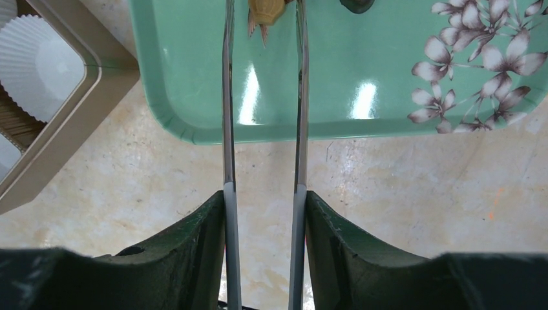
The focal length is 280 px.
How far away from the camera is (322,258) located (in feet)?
0.305

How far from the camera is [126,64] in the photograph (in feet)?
0.725

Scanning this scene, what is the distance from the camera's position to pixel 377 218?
258 mm

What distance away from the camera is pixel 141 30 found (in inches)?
8.50

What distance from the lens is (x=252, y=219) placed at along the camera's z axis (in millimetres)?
268

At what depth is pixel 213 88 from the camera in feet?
0.769

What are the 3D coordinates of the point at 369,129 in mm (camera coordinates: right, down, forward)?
(77, -22, 225)

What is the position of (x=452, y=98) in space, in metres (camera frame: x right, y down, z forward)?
(0.143, -0.047, 0.221)

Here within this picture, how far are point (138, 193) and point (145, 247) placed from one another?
219 mm

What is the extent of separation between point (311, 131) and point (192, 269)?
172mm

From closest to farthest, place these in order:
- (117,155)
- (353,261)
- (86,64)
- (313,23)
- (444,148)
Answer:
1. (353,261)
2. (86,64)
3. (313,23)
4. (444,148)
5. (117,155)

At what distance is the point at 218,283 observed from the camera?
0.369 feet

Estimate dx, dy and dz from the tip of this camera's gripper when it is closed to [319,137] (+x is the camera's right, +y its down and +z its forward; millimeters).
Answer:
(41, -36, 77)

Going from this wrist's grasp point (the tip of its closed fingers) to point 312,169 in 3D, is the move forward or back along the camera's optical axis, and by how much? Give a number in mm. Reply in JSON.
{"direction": "forward", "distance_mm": 102}

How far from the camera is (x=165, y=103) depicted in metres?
0.238

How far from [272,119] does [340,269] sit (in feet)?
0.589

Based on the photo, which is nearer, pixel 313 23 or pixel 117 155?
pixel 313 23

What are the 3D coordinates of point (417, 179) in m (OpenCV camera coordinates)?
(0.127, 0.020, 0.245)

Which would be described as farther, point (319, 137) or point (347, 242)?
point (319, 137)

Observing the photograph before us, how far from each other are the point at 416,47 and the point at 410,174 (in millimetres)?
105

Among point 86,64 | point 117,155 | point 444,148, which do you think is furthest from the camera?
point 117,155

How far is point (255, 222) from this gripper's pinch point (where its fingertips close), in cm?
12.8

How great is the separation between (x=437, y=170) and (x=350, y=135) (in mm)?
88

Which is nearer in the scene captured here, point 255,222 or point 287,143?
point 287,143

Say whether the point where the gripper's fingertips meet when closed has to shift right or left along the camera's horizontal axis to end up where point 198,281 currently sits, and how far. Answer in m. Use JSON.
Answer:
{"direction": "left", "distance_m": 0.018}

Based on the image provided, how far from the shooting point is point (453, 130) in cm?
21.2

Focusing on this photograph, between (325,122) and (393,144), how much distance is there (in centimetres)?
6.3
